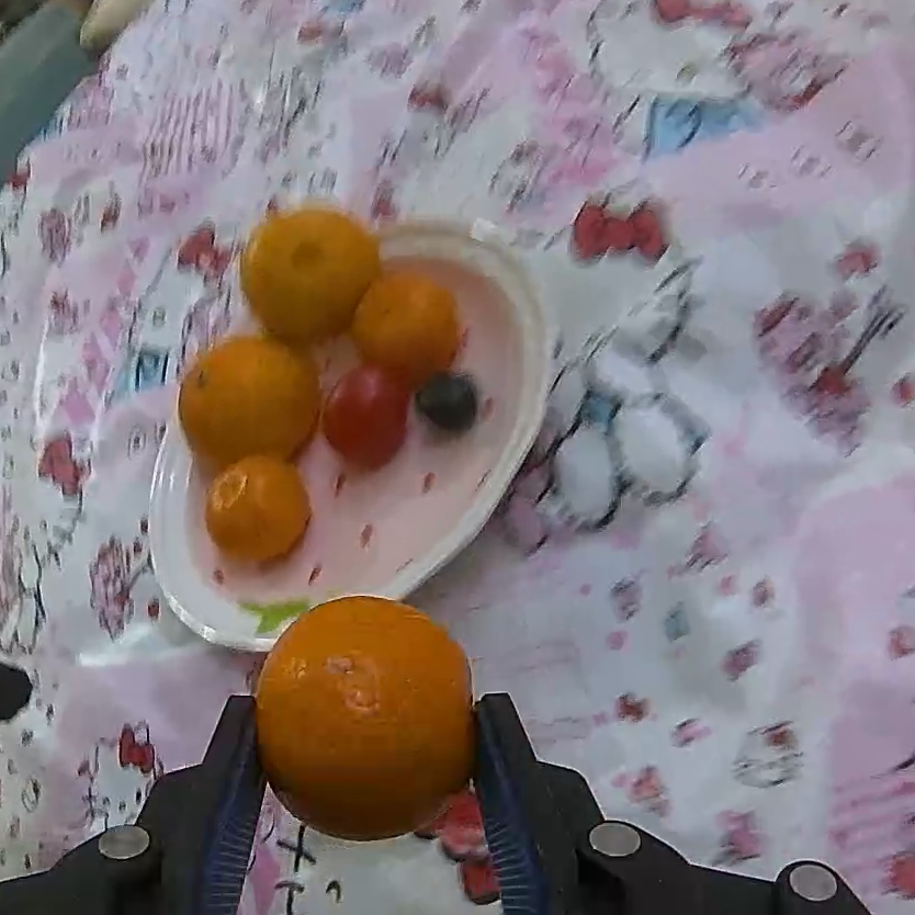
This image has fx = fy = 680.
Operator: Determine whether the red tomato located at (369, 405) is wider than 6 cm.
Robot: no
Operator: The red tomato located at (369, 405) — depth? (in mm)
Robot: Roughly 252 mm from the viewpoint.
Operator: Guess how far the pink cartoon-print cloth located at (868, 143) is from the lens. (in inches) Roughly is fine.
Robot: The camera is 6 in from the pink cartoon-print cloth located at (868, 143).
